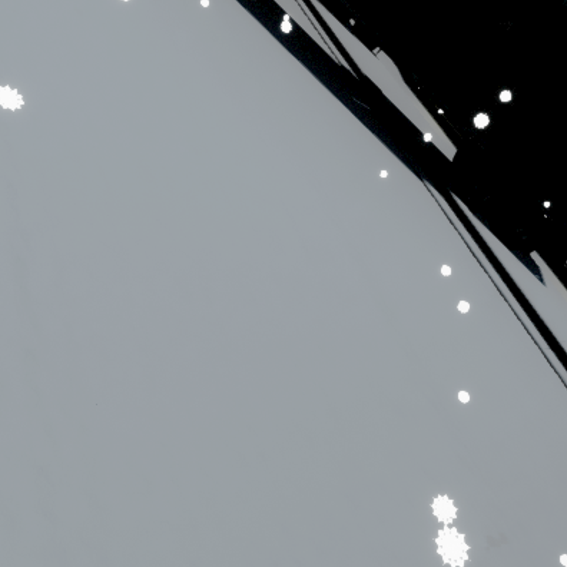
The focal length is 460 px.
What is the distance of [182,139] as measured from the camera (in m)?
4.89

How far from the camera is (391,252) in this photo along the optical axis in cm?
651

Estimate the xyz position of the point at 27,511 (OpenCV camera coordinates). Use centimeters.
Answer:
(-114, 102, 220)

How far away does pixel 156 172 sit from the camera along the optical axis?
4300 millimetres

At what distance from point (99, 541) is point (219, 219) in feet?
9.27

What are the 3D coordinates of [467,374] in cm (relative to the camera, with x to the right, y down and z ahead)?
(234, 114, 567)

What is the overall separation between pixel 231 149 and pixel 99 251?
8.39 feet

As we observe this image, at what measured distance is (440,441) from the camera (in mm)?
4442

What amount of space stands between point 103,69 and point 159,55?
1256 mm

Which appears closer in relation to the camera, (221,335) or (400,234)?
(221,335)

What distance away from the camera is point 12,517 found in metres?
2.16

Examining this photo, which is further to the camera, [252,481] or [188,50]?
[188,50]

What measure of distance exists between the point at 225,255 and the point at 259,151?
226 centimetres

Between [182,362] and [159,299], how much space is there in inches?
20.1

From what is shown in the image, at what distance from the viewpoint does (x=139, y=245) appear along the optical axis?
142 inches

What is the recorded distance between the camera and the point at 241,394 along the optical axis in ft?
10.9

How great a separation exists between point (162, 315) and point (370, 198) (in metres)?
4.86

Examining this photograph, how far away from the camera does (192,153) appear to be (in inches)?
190

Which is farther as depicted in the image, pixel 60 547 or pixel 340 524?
pixel 340 524

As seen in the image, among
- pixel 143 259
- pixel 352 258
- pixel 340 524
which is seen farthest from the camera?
pixel 352 258

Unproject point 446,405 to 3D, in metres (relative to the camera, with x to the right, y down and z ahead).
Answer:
(1.78, 1.32, 4.91)

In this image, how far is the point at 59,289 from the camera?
298 cm

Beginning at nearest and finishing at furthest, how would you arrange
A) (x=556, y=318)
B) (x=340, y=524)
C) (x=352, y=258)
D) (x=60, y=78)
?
(x=340, y=524), (x=60, y=78), (x=352, y=258), (x=556, y=318)
